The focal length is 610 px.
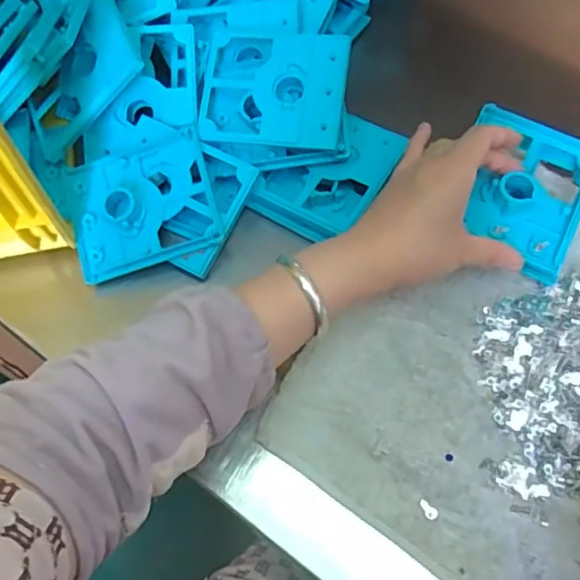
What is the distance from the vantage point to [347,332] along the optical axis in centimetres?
43.6

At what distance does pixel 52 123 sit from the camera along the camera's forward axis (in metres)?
0.537

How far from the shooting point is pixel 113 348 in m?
0.321

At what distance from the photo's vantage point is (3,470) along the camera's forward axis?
0.892 feet

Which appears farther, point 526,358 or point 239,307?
point 526,358

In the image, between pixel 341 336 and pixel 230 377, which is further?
pixel 341 336

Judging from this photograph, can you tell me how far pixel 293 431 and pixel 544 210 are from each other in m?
0.242

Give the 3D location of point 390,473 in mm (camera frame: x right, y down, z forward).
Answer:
(67, 122, 406)

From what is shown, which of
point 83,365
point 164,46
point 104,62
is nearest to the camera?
point 83,365

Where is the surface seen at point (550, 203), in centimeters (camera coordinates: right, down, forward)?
(19.2, -6.4, 45.0)

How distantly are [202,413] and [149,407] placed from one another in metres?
0.038

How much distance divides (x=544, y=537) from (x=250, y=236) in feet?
1.011

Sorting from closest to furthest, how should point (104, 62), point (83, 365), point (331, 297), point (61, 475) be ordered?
1. point (61, 475)
2. point (83, 365)
3. point (331, 297)
4. point (104, 62)

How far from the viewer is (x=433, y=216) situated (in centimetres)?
38.9

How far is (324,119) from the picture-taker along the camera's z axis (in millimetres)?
485

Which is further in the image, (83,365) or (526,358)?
(526,358)

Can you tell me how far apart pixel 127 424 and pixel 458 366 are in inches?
9.16

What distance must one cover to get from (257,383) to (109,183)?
231 mm

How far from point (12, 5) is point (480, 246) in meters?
0.410

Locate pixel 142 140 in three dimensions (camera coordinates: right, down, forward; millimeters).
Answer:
(-123, -124, 509)

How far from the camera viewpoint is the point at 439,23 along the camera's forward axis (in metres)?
0.591

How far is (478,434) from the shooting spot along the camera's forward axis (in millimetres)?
411

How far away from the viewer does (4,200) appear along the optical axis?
423mm
